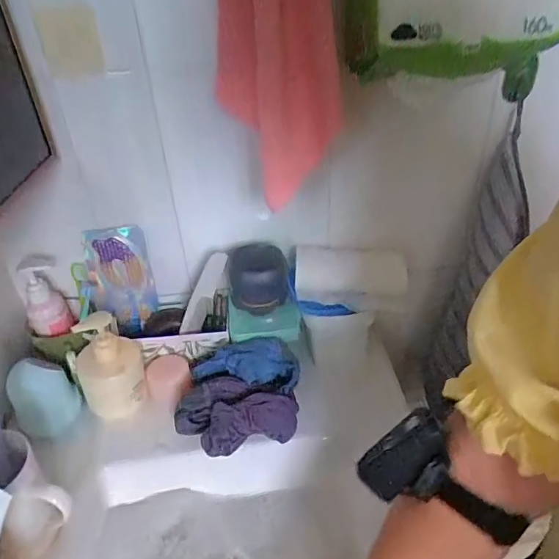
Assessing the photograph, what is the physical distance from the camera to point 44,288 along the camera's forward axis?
579 mm

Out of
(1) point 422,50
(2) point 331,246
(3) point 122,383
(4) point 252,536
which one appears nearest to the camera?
(1) point 422,50

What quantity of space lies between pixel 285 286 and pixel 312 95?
252 millimetres

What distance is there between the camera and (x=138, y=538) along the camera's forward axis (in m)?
0.503

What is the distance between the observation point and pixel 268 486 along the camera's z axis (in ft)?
1.794

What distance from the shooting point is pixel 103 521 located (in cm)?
51.0

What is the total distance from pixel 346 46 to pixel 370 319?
0.321m

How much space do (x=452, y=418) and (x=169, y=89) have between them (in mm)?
384

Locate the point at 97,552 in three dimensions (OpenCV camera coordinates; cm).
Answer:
(-19.2, 28.7, 48.1)

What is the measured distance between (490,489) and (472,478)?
0.013 meters

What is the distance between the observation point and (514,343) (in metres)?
0.272

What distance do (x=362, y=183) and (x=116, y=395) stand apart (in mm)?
415

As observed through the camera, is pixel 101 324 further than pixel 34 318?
No

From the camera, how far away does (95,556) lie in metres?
0.478

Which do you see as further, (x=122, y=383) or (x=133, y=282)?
(x=133, y=282)

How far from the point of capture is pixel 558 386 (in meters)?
0.259

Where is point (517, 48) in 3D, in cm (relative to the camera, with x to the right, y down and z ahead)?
(25.2, -24.4, 48.4)

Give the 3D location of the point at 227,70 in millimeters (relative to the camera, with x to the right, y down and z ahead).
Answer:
(-46, -187, 409)

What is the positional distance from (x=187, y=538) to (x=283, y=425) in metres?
0.161

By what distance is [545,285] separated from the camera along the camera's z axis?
265 millimetres

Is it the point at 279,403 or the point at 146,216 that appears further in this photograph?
the point at 146,216

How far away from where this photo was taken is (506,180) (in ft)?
1.921

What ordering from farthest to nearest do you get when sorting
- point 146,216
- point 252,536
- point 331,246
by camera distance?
point 146,216, point 331,246, point 252,536
